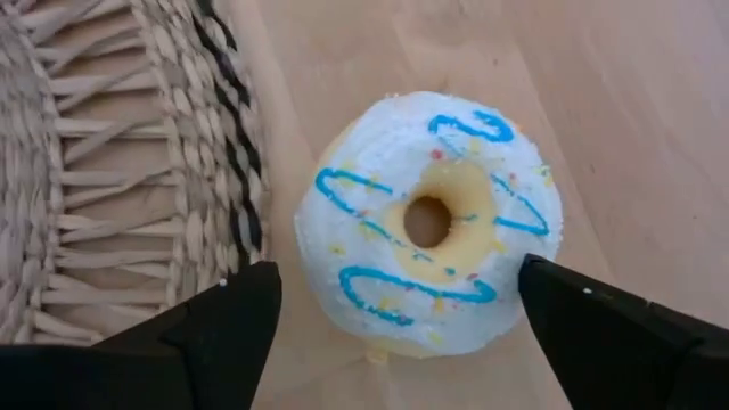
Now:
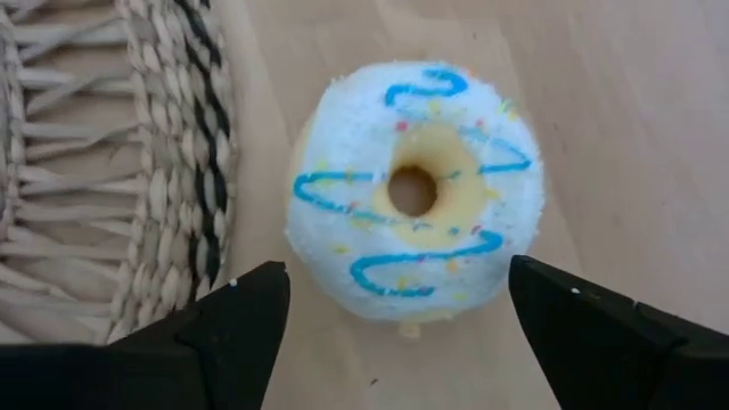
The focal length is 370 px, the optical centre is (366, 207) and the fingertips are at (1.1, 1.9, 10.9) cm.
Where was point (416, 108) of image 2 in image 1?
[456, 142]
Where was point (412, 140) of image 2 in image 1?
[443, 171]
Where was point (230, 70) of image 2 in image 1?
[259, 108]
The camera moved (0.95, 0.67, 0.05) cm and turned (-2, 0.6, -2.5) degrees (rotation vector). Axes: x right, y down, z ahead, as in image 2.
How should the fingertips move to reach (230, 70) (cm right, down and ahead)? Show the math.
Same point in image 1: (259, 108)
Lens distortion: small
With the camera's turn undone = (259, 108) rotated by (2, -0.6, 2.5) degrees = (258, 89)
Shift in x = 258 − 230 = 28 px
Pixels from centre = 258 − 366 = -108 px
Depth = (focal length × move right − pixels from centre × move ahead) / shift = (370 × 0.95 − (-108) × 0.05) / 28 = (351.5 − (-5.4)) / 28 = 356.9 / 28 = 12.7 cm
Right of the camera = (x − centre x) × depth / focal length = (230 − 366) × 12.7 / 370 = -4.7 cm
Down from the camera = (y − centre y) × depth / focal length = (70 − 207) × 12.7 / 370 = -4.7 cm
From the fingertips = (right, down, depth) − fingertips = (-4.7, -4.7, 12.7) − (1.1, 1.9, 10.9) = (-5.8, -6.6, 1.8) cm
Would the fingertips close on that exact spot? no
